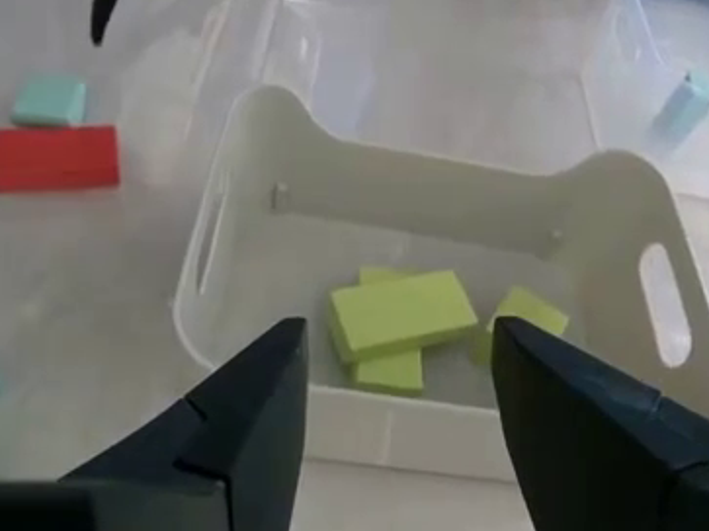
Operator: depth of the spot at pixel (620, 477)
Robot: Approximately 2.8in.
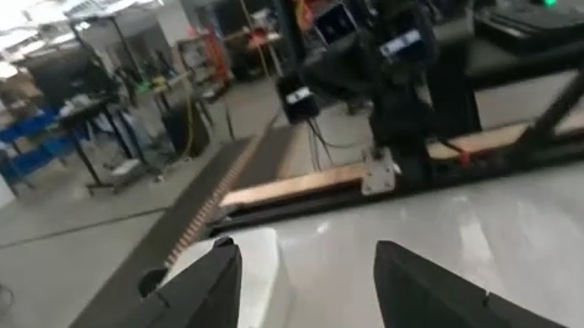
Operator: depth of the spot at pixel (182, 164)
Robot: Approximately 171.1in.
